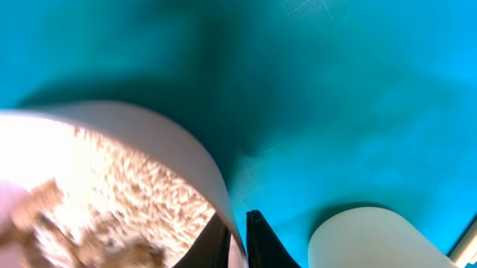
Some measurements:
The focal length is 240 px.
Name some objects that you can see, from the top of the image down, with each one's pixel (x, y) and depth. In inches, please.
- wooden stick: [42, 198]; 4.3 in
- wooden stick: [42, 220]; 4.5 in
- wooden stick: [92, 251]; 4.6 in

